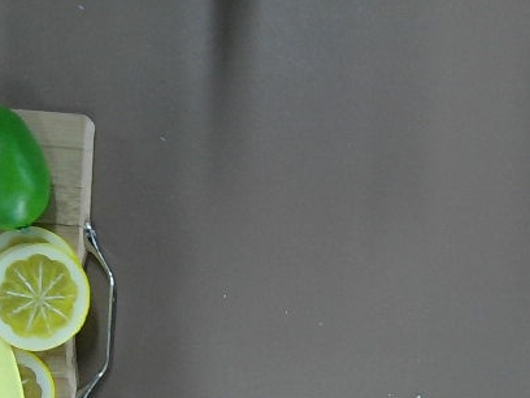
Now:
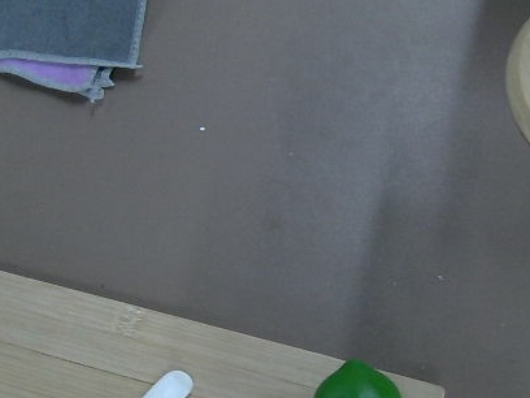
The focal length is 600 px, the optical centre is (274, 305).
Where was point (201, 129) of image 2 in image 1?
out of view
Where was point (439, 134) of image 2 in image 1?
out of view
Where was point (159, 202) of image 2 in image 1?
out of view
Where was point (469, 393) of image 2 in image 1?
[124, 119]
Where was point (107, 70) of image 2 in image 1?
out of view
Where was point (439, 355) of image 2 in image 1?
[91, 87]
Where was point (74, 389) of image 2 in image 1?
out of view
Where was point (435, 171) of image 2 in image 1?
out of view
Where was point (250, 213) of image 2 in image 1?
out of view
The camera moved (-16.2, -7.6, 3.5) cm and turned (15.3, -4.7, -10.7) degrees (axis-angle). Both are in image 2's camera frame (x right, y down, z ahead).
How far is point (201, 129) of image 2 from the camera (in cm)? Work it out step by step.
Same point in image 1: out of view, so can't triangulate
Estimated depth ~ 40.1 cm
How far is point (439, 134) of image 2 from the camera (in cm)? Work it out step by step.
Same point in image 1: out of view, so can't triangulate
Estimated depth ~ 39.4 cm
